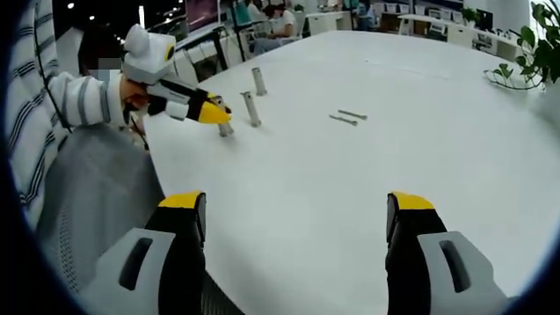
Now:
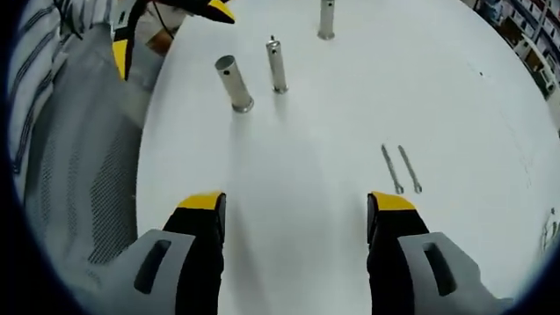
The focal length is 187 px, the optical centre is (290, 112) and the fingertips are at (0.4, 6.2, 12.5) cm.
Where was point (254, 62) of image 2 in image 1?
[235, 112]
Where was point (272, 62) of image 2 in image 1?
[248, 105]
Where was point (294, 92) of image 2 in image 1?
[265, 124]
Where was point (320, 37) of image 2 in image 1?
[259, 95]
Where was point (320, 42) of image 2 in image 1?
[260, 98]
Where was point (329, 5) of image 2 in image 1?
[258, 72]
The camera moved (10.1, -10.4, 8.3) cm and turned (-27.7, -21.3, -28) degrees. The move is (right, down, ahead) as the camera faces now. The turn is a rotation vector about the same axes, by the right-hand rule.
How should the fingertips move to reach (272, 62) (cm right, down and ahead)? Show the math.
Same point in image 1: (248, 105)
Lens distortion: small
With the camera's turn undone = (248, 105) rotated by (27.7, 21.3, 28) degrees = (350, 3)
Shift in x = 350 - 272 = 78 px
Pixels from centre = 350 - 290 = 60 px
Depth = (focal length * move right - pixels from centre * move ahead) / shift = (187 * 10.1 - 60 * 8.3) / 78 = (1888.7 - 498) / 78 = 1390.7 / 78 = 17.8 cm
Right of the camera: about -1.7 cm
Down from the camera: about -5.0 cm
From the fingertips = (right, down, depth) - fingertips = (-1.7, -5.0, 17.8) - (0.4, 6.2, 12.5) = (-2.1, -11.2, 5.3) cm
Would the fingertips close on that exact spot? no
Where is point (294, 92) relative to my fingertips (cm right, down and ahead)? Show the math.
Same point in image 1: (265, 124)
Lens distortion: small
With the camera's turn undone = (265, 124) rotated by (27.7, 21.3, 28) degrees = (356, 34)
Shift in x = 356 - 294 = 62 px
Pixels from centre = 356 - 290 = 66 px
Depth = (focal length * move right - pixels from centre * move ahead) / shift = (187 * 10.1 - 66 * 8.3) / 62 = (1888.7 - 547.8) / 62 = 1340.9 / 62 = 21.6 cm
Right of the camera = (x - centre x) * depth / focal length = (294 - 290) * 21.6 / 187 = 0.5 cm
Down from the camera = (y - centre y) * depth / focal length = (92 - 112) * 21.6 / 187 = -2.3 cm
From the fingertips = (right, down, depth) - fingertips = (0.5, -2.3, 21.6) - (0.4, 6.2, 12.5) = (0.1, -8.5, 9.1) cm
Would the fingertips close on that exact spot? no
